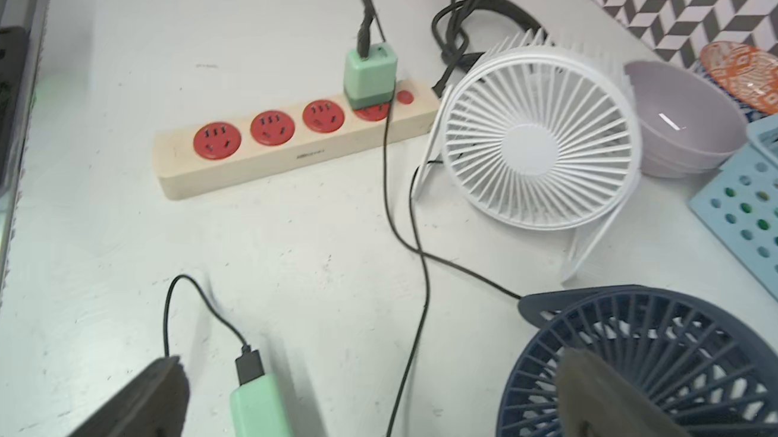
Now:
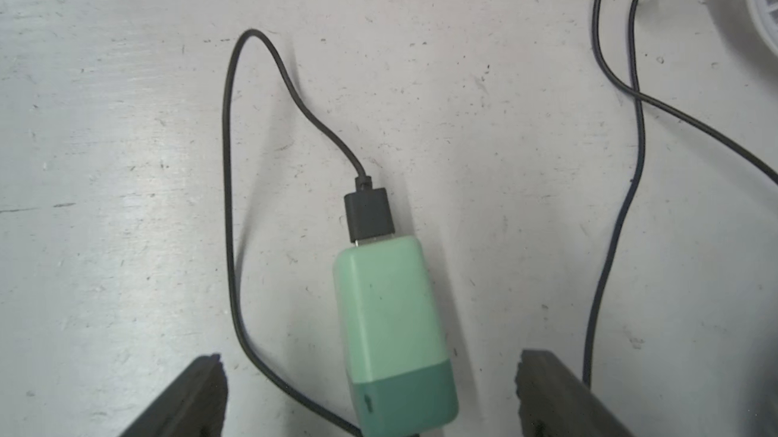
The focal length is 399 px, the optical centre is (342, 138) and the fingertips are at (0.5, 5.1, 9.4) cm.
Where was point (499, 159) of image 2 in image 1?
[341, 313]
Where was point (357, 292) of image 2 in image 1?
[240, 413]
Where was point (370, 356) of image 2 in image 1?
out of view
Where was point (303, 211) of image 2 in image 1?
[219, 379]
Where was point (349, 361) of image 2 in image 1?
out of view
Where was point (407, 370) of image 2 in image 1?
out of view
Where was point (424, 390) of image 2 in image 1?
out of view
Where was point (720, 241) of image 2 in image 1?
[483, 331]
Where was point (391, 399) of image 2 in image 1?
out of view
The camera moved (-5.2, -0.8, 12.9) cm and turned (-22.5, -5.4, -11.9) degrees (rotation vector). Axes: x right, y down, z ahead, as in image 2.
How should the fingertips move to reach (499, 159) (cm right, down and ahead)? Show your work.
Match in image 1: (341, 313)
Lens distortion: small
Without the rotation = (341, 313) rotated by (22.5, 5.4, 11.9) degrees = (360, 147)
Shift in x = 360 - 499 = -139 px
Pixels from centre = 360 - 342 = 18 px
Depth = (focal length · move right - pixels from centre · move ahead) / shift = (399 · (-5.2) - 18 · 12.9) / (-139) = (-2074.8 - 232.2) / (-139) = -2307 / (-139) = 16.6 cm
Right of the camera = (x - centre x) · depth / focal length = (499 - 342) · 16.6 / 399 = 6.5 cm
Down from the camera = (y - centre y) · depth / focal length = (159 - 138) · 16.6 / 399 = 0.9 cm
Offset = (right, down, depth) - fingertips = (6.5, 0.9, 16.6) - (0.5, 5.1, 9.4) = (6.0, -4.2, 7.2) cm
Would the fingertips close on that exact spot? no
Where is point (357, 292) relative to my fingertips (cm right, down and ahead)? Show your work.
Match in image 1: (240, 413)
Lens distortion: small
Without the rotation = (240, 413) rotated by (22.5, 5.4, 11.9) degrees = (261, 203)
Shift in x = 261 - 357 = -96 px
Pixels from centre = 261 - 342 = -81 px
Depth = (focal length · move right - pixels from centre · move ahead) / shift = (399 · (-5.2) - (-81) · 12.9) / (-96) = (-2074.8 - (-1044.9)) / (-96) = -1029.9 / (-96) = 10.7 cm
Right of the camera ≈ 0.4 cm
Down from the camera ≈ 3.9 cm
Offset = (right, down, depth) - fingertips = (0.4, 3.9, 10.7) - (0.5, 5.1, 9.4) = (-0.1, -1.2, 1.3) cm
Would the fingertips close on that exact spot? no
